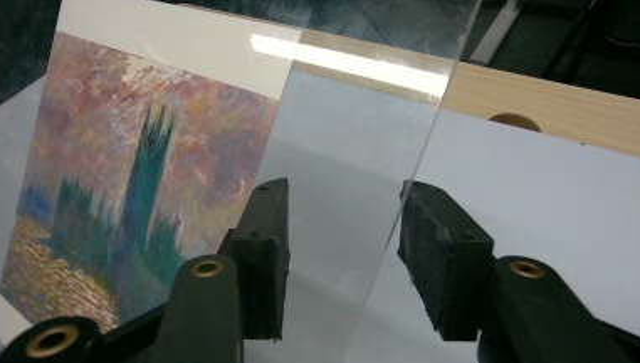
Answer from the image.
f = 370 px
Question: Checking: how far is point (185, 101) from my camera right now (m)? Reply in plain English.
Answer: The estimated depth of point (185, 101) from the camera is 0.151 m.

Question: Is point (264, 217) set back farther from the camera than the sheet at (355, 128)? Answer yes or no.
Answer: no

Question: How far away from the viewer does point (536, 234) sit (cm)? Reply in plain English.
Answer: The estimated depth of point (536, 234) from the camera is 26.1 cm.

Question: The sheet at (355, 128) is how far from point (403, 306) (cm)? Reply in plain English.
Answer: The segment joining point (403, 306) and the sheet at (355, 128) has a length of 16.3 cm.

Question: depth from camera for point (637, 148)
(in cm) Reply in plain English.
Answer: From where the picture was taken, point (637, 148) is about 31.6 cm away.

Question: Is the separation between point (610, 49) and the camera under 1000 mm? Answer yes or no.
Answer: yes

